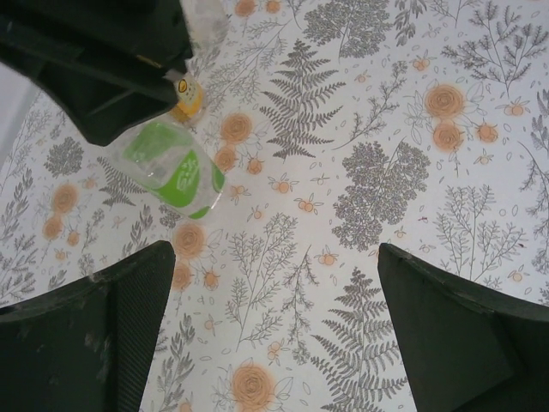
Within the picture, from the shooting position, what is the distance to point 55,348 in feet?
0.227

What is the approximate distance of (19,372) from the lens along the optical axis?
2.39 inches

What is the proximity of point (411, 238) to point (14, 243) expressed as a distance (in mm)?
505

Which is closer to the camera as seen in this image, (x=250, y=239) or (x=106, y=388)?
(x=106, y=388)

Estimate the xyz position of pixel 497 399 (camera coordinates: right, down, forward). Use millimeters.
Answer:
(49, 42, 72)

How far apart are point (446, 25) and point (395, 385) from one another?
39.3 centimetres

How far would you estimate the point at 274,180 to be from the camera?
1.272 ft

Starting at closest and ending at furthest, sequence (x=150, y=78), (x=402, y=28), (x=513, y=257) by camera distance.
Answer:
1. (x=150, y=78)
2. (x=513, y=257)
3. (x=402, y=28)

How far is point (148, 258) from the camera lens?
4.75 inches

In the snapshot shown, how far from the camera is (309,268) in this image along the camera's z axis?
0.359 metres

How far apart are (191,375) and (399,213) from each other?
11.10 inches

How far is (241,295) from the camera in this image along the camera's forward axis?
14.50 inches

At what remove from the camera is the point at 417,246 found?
33.9 cm

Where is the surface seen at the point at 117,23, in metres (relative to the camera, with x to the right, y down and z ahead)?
(-0.061, -0.072, 0.131)

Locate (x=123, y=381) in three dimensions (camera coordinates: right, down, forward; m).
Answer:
(-0.044, 0.053, 0.100)

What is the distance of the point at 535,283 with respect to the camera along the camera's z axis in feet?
1.017

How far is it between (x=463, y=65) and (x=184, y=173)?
12.78 inches

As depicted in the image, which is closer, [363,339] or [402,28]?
[363,339]

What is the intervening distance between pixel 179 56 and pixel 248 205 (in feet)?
0.787

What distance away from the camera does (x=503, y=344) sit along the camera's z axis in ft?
0.224

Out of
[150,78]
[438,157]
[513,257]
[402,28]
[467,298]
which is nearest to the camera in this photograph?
[467,298]

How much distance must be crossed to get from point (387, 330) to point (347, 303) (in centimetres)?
4.5

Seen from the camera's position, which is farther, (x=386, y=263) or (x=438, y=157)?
(x=438, y=157)
